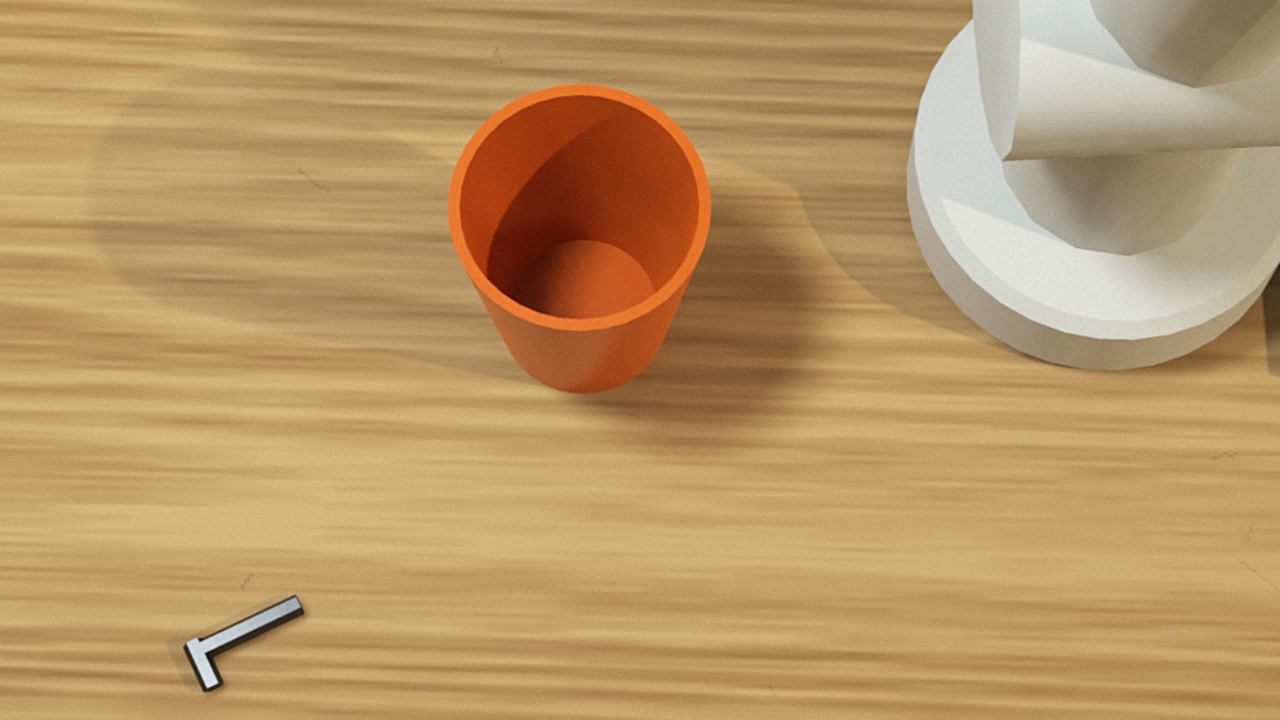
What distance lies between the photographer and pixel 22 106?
0.92 metres

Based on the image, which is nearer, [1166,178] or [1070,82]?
[1070,82]

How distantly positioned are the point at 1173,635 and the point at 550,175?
0.21 meters

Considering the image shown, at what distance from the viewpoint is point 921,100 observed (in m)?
0.89

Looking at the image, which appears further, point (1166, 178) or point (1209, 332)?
point (1209, 332)

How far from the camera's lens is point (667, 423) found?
2.918 ft

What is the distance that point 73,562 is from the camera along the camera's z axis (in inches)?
34.50

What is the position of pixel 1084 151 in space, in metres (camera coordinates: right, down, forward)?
(0.107, -0.050, 0.771)

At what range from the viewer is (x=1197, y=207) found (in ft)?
2.78

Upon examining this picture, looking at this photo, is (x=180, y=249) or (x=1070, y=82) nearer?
(x=1070, y=82)

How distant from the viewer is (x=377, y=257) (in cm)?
90.4

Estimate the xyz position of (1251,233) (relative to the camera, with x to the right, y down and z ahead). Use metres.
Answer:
(0.167, -0.035, 0.870)

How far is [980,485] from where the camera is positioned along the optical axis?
884 millimetres

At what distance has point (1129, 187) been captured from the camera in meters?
0.82

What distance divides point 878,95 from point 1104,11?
0.652 feet

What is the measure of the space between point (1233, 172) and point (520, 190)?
196mm

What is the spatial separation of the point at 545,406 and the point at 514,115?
0.327 ft

